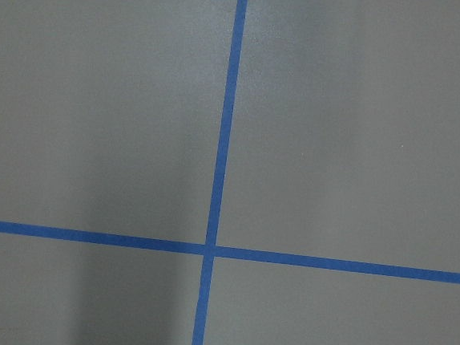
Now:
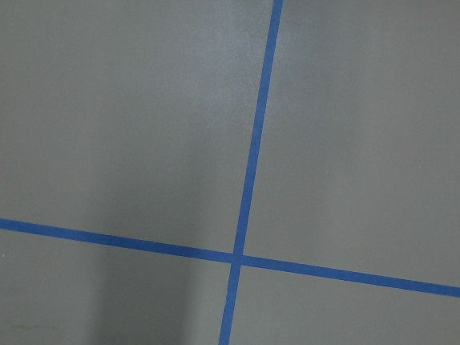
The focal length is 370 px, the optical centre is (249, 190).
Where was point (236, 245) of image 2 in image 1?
[208, 235]
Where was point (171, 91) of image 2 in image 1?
[133, 71]
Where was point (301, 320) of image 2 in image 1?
[280, 312]
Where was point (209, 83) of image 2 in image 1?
[174, 61]
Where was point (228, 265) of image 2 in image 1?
[200, 257]
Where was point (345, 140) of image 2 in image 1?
[322, 120]
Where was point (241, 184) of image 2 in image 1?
[212, 170]
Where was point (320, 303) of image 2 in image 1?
[300, 293]
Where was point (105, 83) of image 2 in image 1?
[60, 64]
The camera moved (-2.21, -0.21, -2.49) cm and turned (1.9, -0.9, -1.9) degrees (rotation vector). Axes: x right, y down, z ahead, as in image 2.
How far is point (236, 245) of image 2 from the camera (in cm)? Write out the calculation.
Match in image 1: (208, 235)
Lens distortion: small
Corrected for the turn = (208, 235) rotated by (-1.9, 0.9, 1.9) degrees = (212, 246)
Parallax in x = 212 − 236 = -24 px
Pixels from centre = 212 − 249 = -37 px
Depth = (focal length × move right − pixels from centre × move ahead) ÷ parallax = (370 × (-2.21) − (-37) × (-2.49)) ÷ (-24) = (-817.7 − 92.13) ÷ (-24) = -909.83 ÷ (-24) = 37.9 cm
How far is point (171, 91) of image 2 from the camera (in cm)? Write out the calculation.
Match in image 1: (133, 71)
Lens distortion: small
Corrected for the turn = (133, 71) rotated by (-1.9, 0.9, 1.9) degrees = (144, 81)
Parallax in x = 144 − 171 = -27 px
Pixels from centre = 144 − 249 = -105 px
Depth = (focal length × move right − pixels from centre × move ahead) ÷ parallax = (370 × (-2.21) − (-105) × (-2.49)) ÷ (-27) = (-817.7 − 261.45) ÷ (-27) = -1079.15 ÷ (-27) = 40.0 cm
